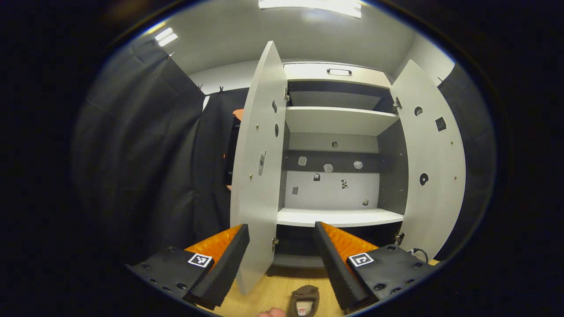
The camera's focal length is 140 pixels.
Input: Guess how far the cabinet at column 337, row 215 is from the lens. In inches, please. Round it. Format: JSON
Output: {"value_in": 19}
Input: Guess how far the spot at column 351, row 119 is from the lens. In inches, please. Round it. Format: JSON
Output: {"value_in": 21}
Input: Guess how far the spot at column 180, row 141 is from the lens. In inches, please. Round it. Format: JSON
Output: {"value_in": 32}
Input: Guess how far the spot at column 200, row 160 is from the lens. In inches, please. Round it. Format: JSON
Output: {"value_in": 37}
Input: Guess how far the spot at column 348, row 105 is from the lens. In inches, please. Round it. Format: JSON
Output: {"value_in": 26}
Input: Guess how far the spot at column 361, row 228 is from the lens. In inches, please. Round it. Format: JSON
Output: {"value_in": 20}
